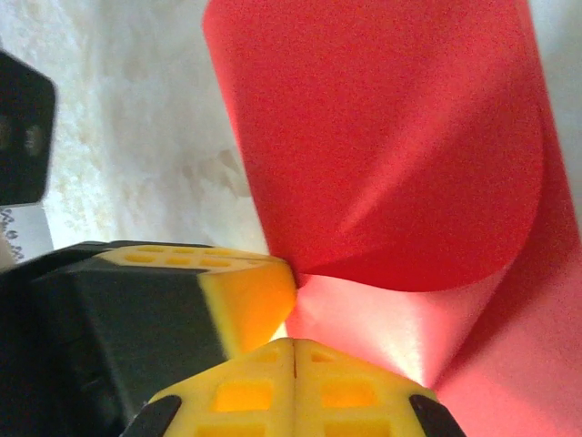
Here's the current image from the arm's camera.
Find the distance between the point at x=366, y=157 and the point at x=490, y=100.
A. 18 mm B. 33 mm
B
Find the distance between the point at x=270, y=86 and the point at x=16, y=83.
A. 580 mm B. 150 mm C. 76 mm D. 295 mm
C
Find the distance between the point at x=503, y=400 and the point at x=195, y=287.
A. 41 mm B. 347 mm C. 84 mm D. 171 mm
C
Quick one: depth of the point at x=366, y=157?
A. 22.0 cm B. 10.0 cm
B
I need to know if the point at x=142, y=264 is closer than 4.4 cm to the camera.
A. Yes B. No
B
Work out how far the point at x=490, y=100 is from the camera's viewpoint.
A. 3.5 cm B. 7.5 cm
B
